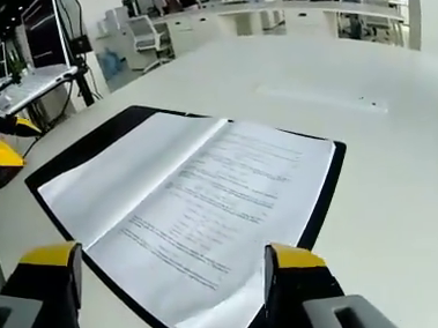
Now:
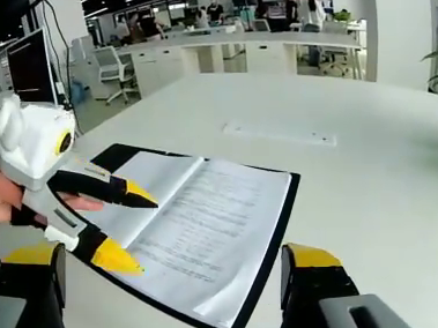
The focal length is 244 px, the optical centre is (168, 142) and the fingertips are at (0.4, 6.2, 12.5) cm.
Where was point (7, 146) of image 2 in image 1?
out of view
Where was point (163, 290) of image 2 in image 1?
[146, 289]
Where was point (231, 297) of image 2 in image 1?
[234, 313]
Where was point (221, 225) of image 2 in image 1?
[238, 206]
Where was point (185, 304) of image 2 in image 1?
[170, 314]
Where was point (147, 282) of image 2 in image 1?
[129, 275]
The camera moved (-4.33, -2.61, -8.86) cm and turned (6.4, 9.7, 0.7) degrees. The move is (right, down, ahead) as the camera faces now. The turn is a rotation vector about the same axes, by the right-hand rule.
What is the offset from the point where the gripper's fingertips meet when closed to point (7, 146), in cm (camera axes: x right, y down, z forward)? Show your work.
Match in image 1: out of view, so can't triangulate
Depth ≈ 17.7 cm
Right of the camera ≈ -13.8 cm
Down from the camera ≈ 0.3 cm
From the fingertips = (right, down, depth) - fingertips = (-13.8, 0.3, 17.7) - (0.4, 6.2, 12.5) = (-14.2, -5.9, 5.2) cm
Would closing now pinch that exact spot? no
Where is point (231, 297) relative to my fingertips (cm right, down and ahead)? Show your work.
Match in image 1: (234, 313)
Lens distortion: significant, but it mostly cancels in the depth
Corrected for the turn = (234, 313) rotated by (-6.4, -9.7, -0.7) degrees = (197, 350)
Disparity in y = 350 - 297 = 53 px
Pixels from centre = 350 - 142 = 208 px
Depth = (focal length · move down - pixels from centre · move ahead) / disparity = (244 · (-2.61) - 208 · (-8.86)) / 53 = (-636.84 - (-1842.88)) / 53 = 1206.04 / 53 = 22.8 cm
Right of the camera ≈ 7.1 cm
Down from the camera ≈ 17.5 cm
From the fingertips = (right, down, depth) - fingertips = (7.1, 17.5, 22.8) - (0.4, 6.2, 12.5) = (6.7, 11.3, 10.3) cm
Would closing now pinch that exact spot? no
